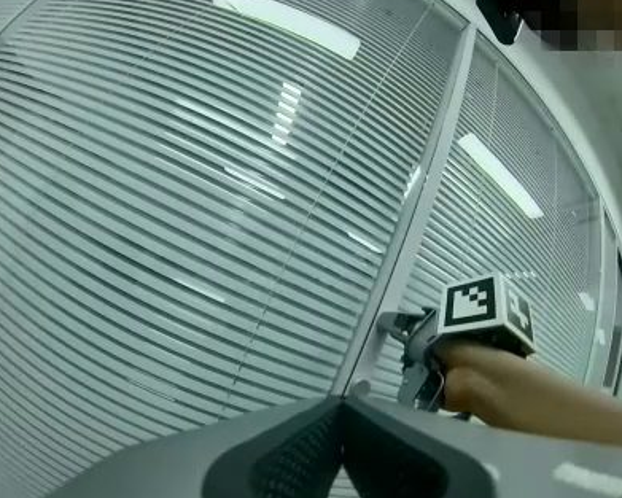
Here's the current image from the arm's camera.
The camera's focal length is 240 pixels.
The actual distance between point (276, 80) and point (178, 371) is close to 20.5 in.
Of the two, point (276, 80) and point (178, 371), the farther is point (276, 80).
The depth of point (136, 314) is 11.9 in.
